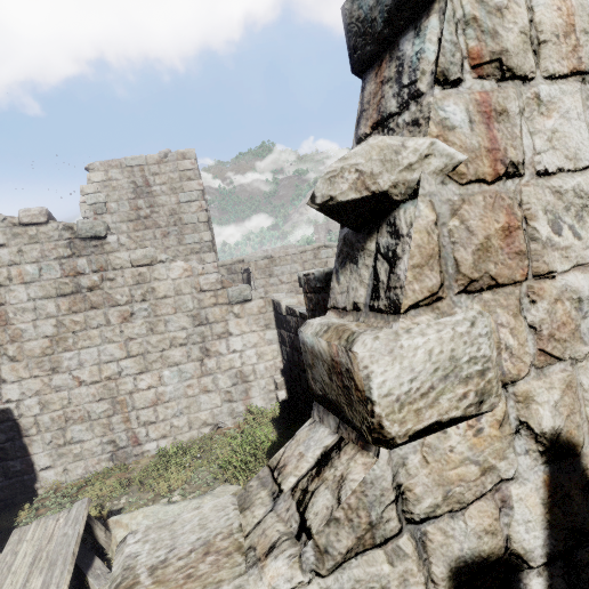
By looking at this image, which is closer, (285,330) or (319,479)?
(319,479)

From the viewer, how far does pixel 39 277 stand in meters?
8.97

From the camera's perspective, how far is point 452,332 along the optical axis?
5.34 feet

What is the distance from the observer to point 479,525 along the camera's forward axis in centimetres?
171

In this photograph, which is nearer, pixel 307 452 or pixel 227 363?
pixel 307 452

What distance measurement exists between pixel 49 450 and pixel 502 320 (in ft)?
35.8

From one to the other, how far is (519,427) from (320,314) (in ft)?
15.5

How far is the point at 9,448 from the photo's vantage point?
871cm

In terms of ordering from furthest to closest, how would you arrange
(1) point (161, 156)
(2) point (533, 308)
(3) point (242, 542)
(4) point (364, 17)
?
(1) point (161, 156)
(4) point (364, 17)
(2) point (533, 308)
(3) point (242, 542)

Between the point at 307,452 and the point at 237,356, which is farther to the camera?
the point at 237,356

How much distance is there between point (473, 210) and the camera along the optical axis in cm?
172

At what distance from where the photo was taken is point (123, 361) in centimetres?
954

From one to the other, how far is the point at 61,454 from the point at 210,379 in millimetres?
4163

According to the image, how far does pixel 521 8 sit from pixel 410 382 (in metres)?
1.88

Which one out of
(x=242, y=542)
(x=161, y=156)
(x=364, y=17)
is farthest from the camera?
(x=161, y=156)

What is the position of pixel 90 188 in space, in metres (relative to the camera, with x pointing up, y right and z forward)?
(4.10, -7.94, 13.89)

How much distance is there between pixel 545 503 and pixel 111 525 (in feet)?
23.0

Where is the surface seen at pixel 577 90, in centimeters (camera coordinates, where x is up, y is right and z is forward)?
(105, 145, 196)

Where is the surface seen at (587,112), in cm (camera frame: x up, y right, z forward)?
(95, 152, 199)

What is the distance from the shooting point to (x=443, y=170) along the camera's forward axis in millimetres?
1634

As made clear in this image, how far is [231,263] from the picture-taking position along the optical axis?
16016mm

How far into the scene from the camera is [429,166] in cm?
162

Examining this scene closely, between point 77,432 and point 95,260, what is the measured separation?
448 cm
